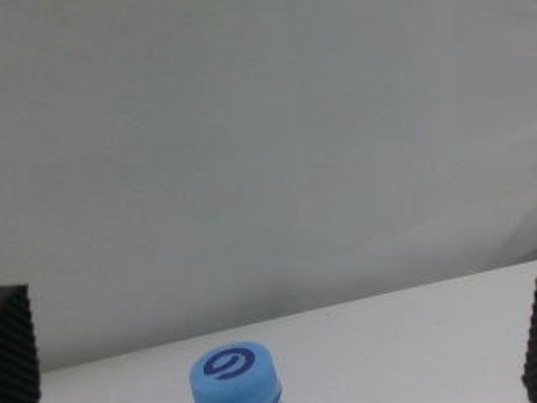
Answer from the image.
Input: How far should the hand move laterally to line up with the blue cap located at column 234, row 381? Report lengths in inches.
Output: Left 0.6 inches
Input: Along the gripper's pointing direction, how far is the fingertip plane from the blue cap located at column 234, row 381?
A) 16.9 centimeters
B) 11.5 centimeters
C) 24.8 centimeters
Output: B)
